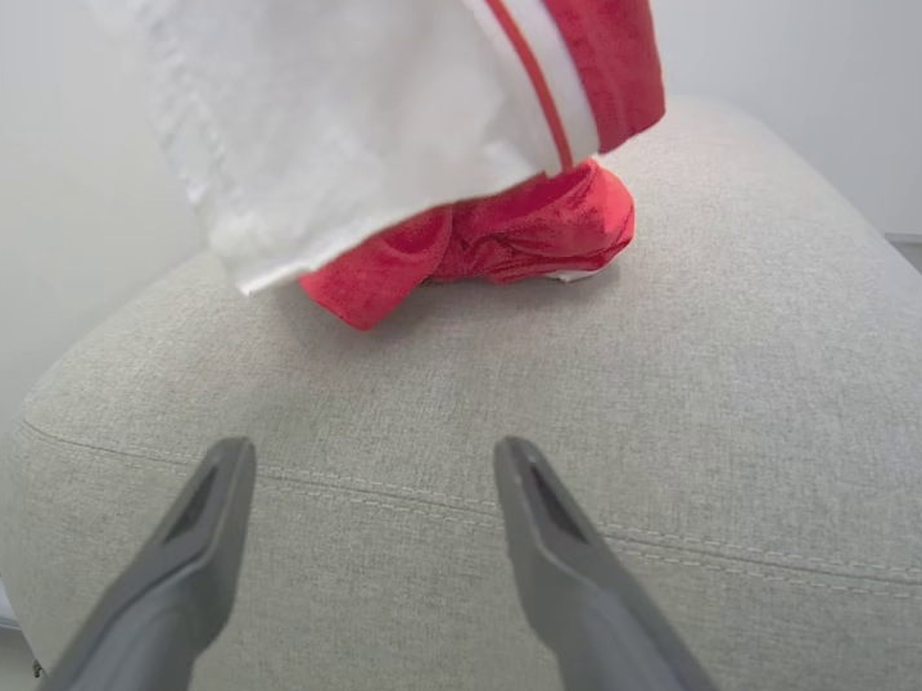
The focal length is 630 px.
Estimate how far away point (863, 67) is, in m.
1.05
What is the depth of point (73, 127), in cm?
69.1
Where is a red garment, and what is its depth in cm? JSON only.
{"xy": [548, 227], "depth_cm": 30.7}
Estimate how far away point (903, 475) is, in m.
0.23
